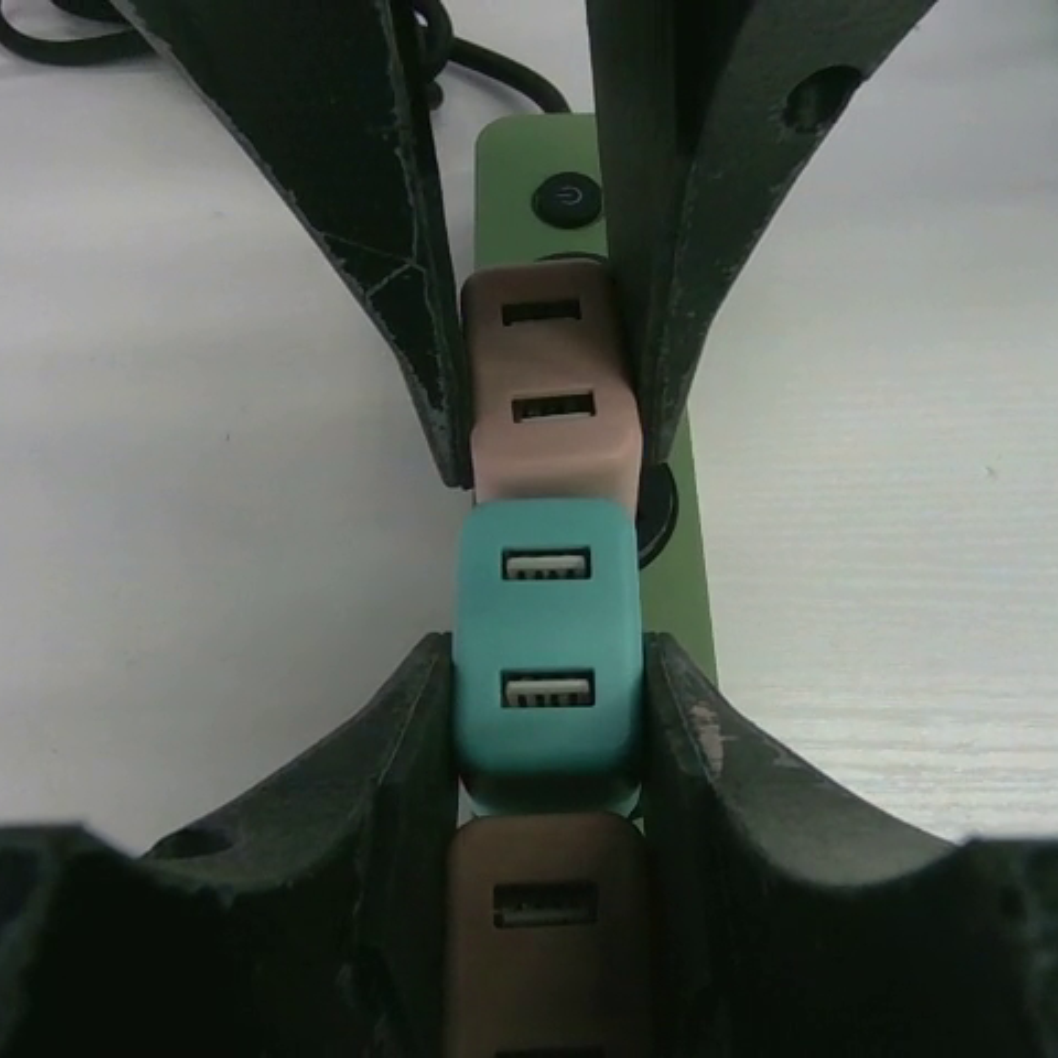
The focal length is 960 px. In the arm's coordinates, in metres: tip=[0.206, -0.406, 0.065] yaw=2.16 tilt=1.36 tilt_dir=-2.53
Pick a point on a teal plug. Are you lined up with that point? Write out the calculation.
Teal plug: pixel (547, 594)
Where the gripper would land if lowered straight down: (553, 650)
Gap right in the image ~ 0.001 m
Gap up in the image ~ -0.001 m
Image right, in the arm's axes = (cos(yaw), sin(yaw)) = (cos(2.16), sin(2.16)) = (-0.556, 0.831)
Image up, in the arm's axes = (-sin(yaw), cos(yaw)) = (-0.831, -0.556)
Move = gap right * image right + gap up * image up = 0.001 * (-0.556, 0.831) + (-0.001) * (-0.831, -0.556) = (0.000, 0.001) m
Target = tip + move = (0.206, -0.406) + (0.000, 0.001) = (0.206, -0.405) m
Distance to move = sqrt(0.000**2 + 0.001**2) = 0.001 m
Lined up (within 0.02 m)? 0.001 < 0.02, so yes
